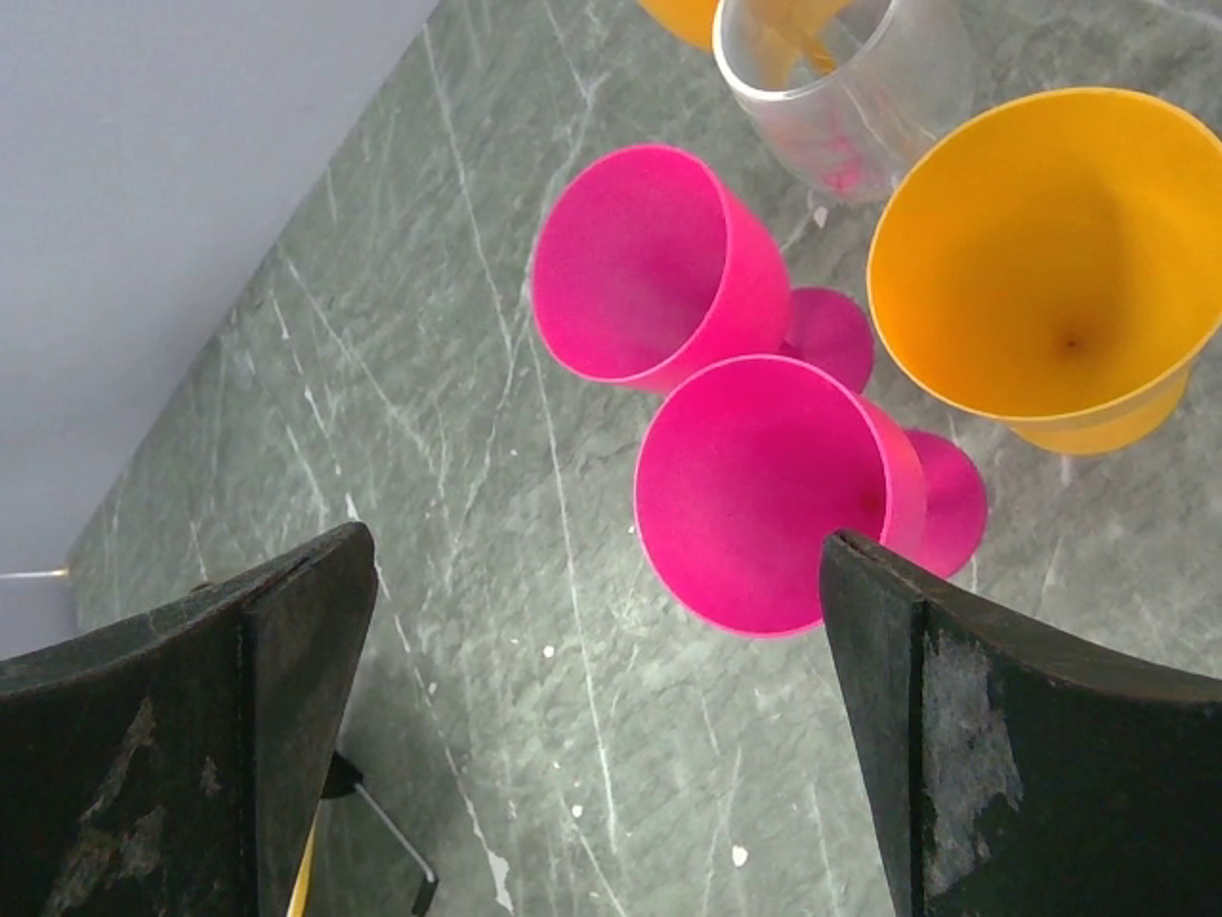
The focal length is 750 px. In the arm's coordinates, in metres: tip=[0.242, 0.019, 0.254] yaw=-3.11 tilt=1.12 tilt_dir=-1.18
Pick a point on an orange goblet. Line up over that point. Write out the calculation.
Orange goblet: pixel (1041, 249)
Going straight down, the gripper lands at: (926, 543)
Offset right in the picture ≈ 0.064 m
Offset up in the picture ≈ 0.092 m
Picture right, in the arm's axes = (cos(yaw), sin(yaw)) = (cos(-3.11), sin(-3.11)) = (-1.000, -0.032)
Picture up, in the arm's axes = (-sin(yaw), cos(yaw)) = (0.032, -1.000)
Move = offset right × picture right + offset up × picture up = 0.064 × (-1.000, -0.032) + 0.092 × (0.032, -1.000) = (-0.061, -0.094) m
Goal = tip + move = (0.242, 0.019) + (-0.061, -0.094) = (0.181, -0.075) m
Length of the move = √((-0.061)² + (-0.094)²) = 0.112 m
Already lined up (within 0.02 m)? 0.112 ≥ 0.02, so no
